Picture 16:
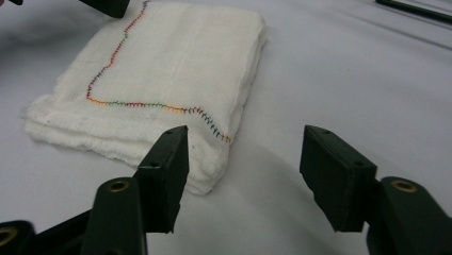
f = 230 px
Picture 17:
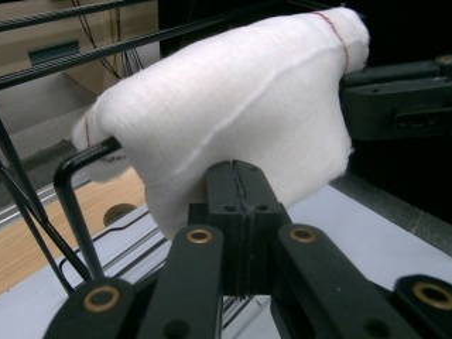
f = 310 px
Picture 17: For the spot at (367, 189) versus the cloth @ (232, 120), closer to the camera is the cloth @ (232, 120).
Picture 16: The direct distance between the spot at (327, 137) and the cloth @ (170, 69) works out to 11.7 centimetres.
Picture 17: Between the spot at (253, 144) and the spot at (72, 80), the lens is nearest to the spot at (253, 144).
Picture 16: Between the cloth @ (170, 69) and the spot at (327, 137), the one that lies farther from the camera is the cloth @ (170, 69).
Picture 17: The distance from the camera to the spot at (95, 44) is 131.3 centimetres.
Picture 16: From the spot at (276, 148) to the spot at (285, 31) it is 10.4 centimetres.
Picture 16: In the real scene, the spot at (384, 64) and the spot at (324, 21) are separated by 5.9 centimetres, point to point.
